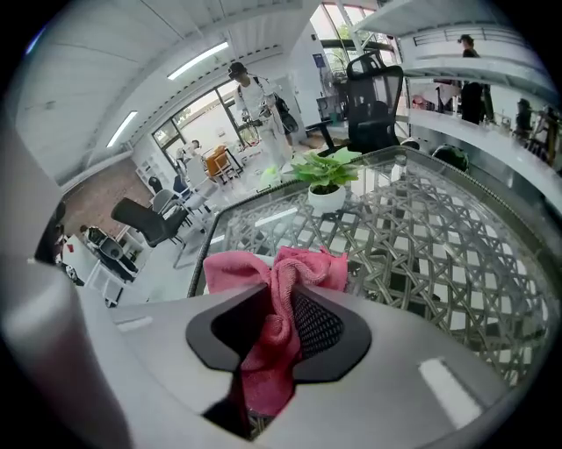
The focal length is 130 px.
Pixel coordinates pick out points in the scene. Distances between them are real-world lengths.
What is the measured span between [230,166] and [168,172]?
2795 millimetres

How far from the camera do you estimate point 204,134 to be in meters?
3.156

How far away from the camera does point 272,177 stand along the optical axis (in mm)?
1491

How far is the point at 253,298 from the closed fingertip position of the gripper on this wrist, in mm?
29

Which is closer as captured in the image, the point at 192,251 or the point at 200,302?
the point at 200,302

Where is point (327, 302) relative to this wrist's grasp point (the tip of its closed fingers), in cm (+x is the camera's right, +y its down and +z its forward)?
(3.6, 0.1, -3.5)

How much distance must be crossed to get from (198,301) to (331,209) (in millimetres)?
200

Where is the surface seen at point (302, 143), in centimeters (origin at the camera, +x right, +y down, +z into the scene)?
(53.9, -193.5, 312.3)

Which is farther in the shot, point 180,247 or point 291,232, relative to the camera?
point 180,247

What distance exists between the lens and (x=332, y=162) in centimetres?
15.5

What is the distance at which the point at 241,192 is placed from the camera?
224.1cm

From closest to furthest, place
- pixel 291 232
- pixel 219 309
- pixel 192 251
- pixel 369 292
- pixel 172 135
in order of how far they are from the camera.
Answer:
pixel 219 309 < pixel 369 292 < pixel 291 232 < pixel 192 251 < pixel 172 135

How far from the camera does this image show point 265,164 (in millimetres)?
2890

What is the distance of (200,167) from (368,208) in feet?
6.051

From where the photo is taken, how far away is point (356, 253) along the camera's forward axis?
0.163 m

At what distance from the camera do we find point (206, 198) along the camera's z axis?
151.2 centimetres

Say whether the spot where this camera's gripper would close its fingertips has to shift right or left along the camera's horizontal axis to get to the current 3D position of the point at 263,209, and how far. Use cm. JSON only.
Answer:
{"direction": "left", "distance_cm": 3.6}

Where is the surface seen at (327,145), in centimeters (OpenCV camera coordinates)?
(39.8, -62.7, 101.5)

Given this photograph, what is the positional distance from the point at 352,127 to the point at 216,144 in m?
3.770

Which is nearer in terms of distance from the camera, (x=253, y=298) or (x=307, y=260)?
(x=253, y=298)

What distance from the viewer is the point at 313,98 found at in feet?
8.800

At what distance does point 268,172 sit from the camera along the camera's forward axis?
166.3cm

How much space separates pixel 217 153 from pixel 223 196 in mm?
851

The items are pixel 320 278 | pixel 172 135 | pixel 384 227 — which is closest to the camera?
pixel 320 278

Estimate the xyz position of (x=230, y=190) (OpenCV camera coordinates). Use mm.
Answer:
(-1036, -553, 2537)

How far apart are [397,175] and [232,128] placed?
13.989 ft

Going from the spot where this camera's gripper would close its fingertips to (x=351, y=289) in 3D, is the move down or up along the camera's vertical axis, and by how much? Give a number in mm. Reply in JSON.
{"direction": "down", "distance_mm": 32}
